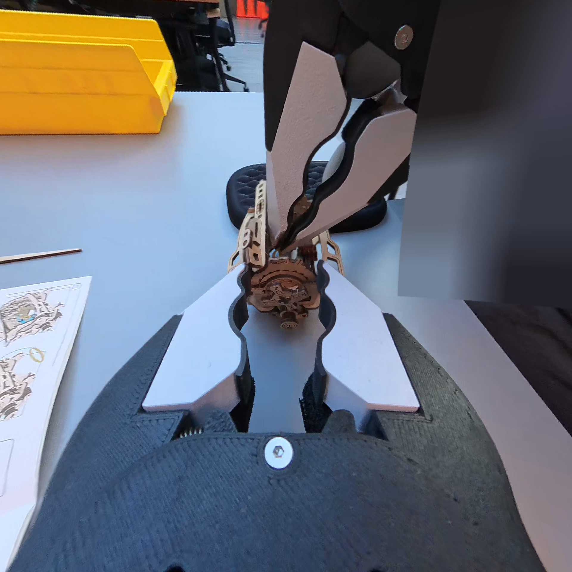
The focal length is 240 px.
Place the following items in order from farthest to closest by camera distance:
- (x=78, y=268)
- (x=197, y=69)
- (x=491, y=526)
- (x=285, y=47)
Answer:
(x=197, y=69) > (x=78, y=268) > (x=285, y=47) > (x=491, y=526)

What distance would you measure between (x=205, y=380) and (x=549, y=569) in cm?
19.5

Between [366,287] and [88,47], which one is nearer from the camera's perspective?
[366,287]

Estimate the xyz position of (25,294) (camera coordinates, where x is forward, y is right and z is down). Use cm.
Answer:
(19.1, -20.8, 0.7)

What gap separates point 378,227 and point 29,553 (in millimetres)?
298

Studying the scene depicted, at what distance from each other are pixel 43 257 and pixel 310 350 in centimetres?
25.0

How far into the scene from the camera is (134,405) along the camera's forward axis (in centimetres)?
6.3

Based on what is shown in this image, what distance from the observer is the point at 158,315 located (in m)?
0.188

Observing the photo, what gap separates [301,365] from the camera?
0.560ft

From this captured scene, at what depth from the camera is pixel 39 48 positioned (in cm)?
27.9

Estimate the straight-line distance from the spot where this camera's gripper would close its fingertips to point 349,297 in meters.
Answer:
0.060

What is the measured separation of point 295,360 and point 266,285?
0.064 metres

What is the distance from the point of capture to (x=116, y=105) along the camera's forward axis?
0.337 meters

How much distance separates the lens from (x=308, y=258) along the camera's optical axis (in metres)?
0.156

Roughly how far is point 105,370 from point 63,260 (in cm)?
12.3

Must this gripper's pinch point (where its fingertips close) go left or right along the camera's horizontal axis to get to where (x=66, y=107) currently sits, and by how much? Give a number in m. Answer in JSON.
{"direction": "left", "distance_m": 0.301}

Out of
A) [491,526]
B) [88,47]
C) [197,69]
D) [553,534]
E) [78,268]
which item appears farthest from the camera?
[197,69]

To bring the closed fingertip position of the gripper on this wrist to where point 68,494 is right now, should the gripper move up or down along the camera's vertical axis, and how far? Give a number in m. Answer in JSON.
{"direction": "down", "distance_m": 0.056}

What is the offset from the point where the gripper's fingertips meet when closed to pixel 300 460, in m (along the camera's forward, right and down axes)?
(-0.104, 0.004, 0.050)

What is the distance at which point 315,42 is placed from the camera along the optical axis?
88mm

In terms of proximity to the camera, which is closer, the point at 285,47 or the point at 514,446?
the point at 285,47

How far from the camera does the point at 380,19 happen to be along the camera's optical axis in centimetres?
8.1

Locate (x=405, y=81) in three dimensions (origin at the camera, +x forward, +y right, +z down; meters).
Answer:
(0.095, 0.047, -0.081)

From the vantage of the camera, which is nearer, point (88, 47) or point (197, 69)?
point (88, 47)

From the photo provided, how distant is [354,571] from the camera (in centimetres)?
3.7

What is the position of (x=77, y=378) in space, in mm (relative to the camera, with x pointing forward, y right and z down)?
(157, -136, 60)

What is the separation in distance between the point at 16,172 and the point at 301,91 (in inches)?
15.35
